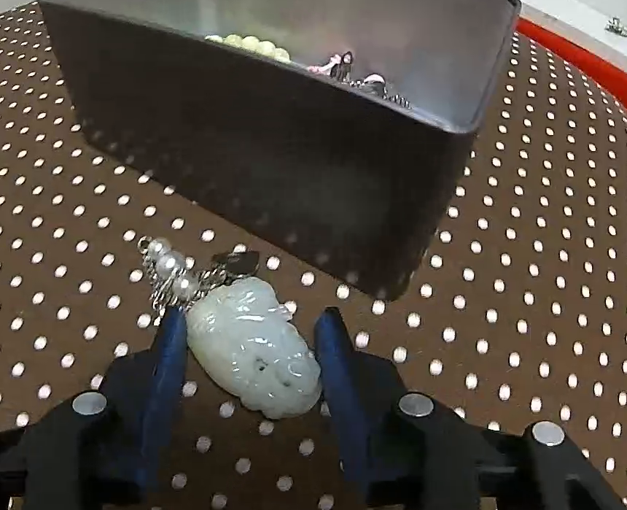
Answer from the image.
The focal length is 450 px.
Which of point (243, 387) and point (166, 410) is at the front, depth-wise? Point (166, 410).
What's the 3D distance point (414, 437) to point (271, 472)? 0.048 m.
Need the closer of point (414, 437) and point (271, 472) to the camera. Point (414, 437).
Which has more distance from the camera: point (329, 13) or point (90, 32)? Point (329, 13).
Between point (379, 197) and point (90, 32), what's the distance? 0.095 m.
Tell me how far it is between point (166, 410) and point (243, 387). 0.030 m.
